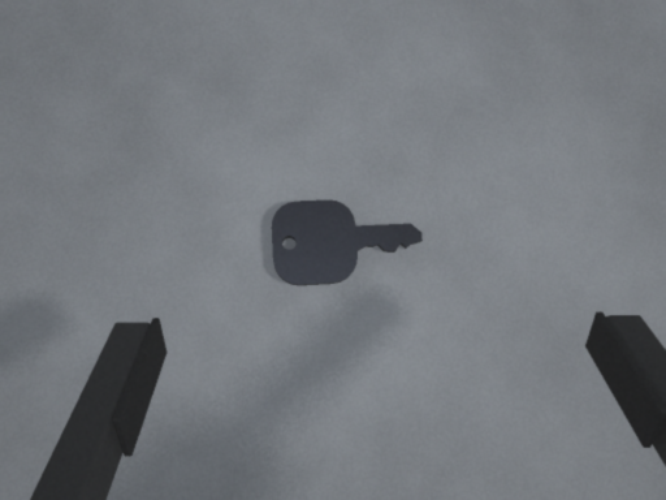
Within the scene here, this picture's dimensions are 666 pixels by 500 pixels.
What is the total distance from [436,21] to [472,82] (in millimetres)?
23

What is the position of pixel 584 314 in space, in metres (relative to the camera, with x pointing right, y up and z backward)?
(0.075, -0.019, -0.165)

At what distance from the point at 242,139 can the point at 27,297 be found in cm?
7.5

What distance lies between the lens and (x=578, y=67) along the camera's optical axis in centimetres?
17.9

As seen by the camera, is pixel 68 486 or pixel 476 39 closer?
pixel 68 486

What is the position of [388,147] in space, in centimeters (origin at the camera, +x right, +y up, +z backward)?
(1.7, 3.1, -16.9)

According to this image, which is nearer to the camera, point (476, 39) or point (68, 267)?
point (68, 267)

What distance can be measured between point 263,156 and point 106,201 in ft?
0.154

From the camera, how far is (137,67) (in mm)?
168

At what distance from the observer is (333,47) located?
174mm

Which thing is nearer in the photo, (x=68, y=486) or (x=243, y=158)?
(x=68, y=486)

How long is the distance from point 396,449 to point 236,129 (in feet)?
0.340

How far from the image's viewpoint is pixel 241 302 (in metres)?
0.158

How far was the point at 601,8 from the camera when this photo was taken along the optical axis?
0.183 meters

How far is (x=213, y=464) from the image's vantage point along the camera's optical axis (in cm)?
15.0

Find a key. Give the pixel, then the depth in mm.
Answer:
(328, 241), 159 mm

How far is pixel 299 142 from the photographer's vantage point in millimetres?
168

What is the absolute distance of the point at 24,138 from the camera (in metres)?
0.162
